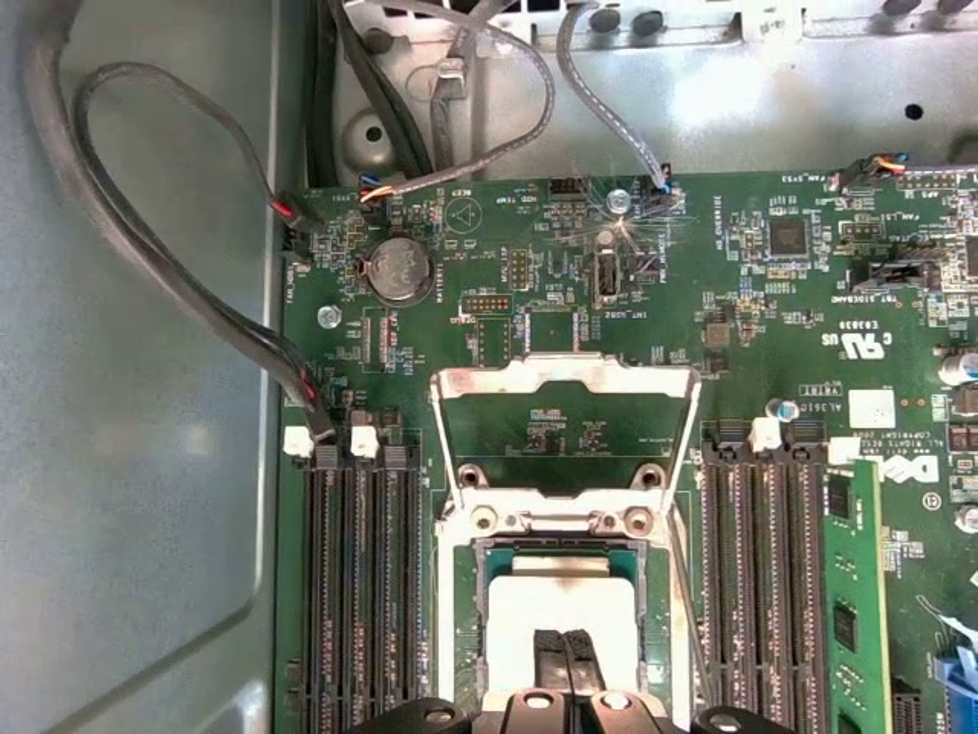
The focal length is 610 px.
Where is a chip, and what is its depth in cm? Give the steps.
Pixel: (844, 618)
Edges: (845, 604), (845, 646)
Size in pixels = 646 − 604 = 42 px
Real size ≈ 1.1 cm
Depth = focal length × real size / size in pixels = 610 × 1.1 / 42 = 16.0 cm
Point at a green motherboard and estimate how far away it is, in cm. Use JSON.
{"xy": [810, 297], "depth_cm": 18.7}
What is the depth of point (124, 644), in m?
0.128
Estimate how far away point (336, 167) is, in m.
0.222
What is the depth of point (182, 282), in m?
0.121
